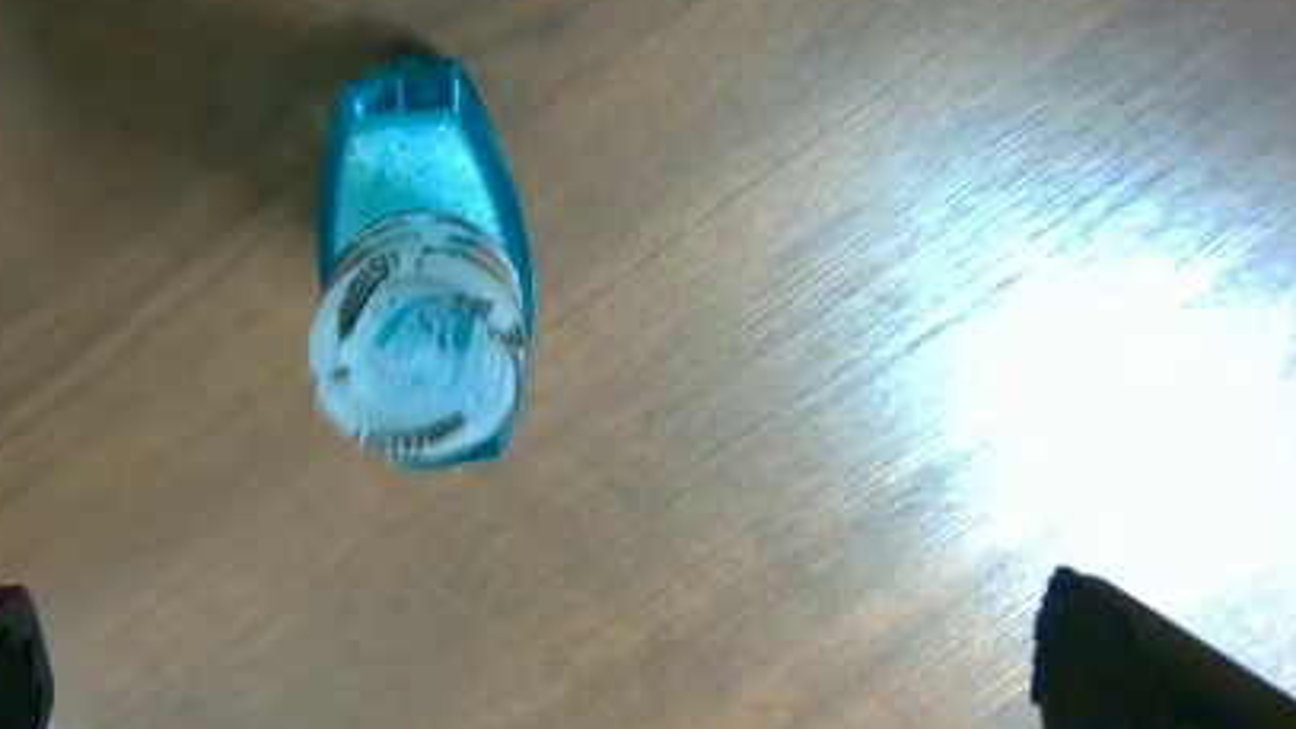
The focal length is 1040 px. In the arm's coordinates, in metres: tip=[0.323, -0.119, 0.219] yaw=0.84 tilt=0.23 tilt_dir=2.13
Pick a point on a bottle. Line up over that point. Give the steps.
Bottle: pixel (425, 316)
Going straight down, the gripper lands at: (480, 431)
Error right in the image ≈ -0.008 m
Error up in the image ≈ 0.017 m
Image right, in the arm's axes = (cos(yaw), sin(yaw)) = (cos(0.84), sin(0.84)) = (0.667, 0.745)
Image up, in the arm's axes = (-sin(yaw), cos(yaw)) = (-0.745, 0.667)
Move = error right × image right + error up × image up = -0.008 × (0.667, 0.745) + 0.017 × (-0.745, 0.667) = (-0.018, 0.005) m
New position = tip + move = (0.323, -0.119) + (-0.018, 0.005) = (0.305, -0.114) m
Distance to move = √((-0.018)² + 0.005²) = 0.019 m
Lined up already (within 0.02 m)? 0.019 < 0.02, so yes
